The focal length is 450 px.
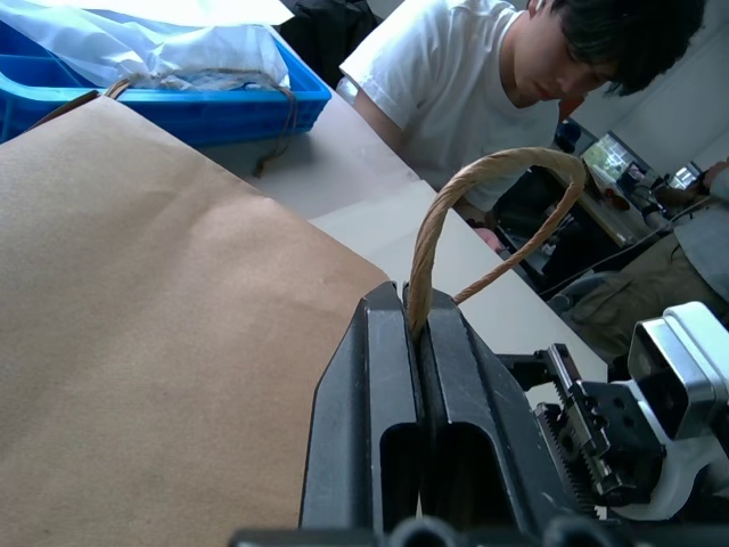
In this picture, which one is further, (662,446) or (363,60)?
(363,60)

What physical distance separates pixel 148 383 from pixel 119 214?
0.058 meters

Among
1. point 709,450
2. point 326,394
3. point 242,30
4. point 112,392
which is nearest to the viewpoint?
point 326,394

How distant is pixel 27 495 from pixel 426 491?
0.345 ft

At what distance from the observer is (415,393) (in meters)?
0.064

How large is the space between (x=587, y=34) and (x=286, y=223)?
0.617 metres

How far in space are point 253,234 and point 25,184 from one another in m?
0.072

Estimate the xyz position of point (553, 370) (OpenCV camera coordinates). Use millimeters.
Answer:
(95, 48, 226)

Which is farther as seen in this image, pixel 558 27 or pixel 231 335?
pixel 558 27

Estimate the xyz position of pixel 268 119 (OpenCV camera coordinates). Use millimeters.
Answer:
(-97, -157, 450)

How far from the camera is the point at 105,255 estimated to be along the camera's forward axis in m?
0.138

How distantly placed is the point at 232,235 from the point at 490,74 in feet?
2.443

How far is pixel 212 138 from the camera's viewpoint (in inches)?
16.18

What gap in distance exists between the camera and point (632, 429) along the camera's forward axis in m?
0.195

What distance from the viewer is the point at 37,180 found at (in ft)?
0.466

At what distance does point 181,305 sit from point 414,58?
73.8 centimetres

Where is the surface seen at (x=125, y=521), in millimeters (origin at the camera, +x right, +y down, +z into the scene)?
(-56, 58, 104)

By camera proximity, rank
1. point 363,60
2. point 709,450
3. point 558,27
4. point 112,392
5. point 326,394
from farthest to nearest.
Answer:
1. point 363,60
2. point 558,27
3. point 709,450
4. point 112,392
5. point 326,394

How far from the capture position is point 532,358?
237mm

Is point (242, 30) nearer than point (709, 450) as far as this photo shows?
No

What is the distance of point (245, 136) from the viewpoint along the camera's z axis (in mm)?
447

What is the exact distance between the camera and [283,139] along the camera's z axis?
1.641 feet

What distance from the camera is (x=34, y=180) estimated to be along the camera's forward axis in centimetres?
14.2
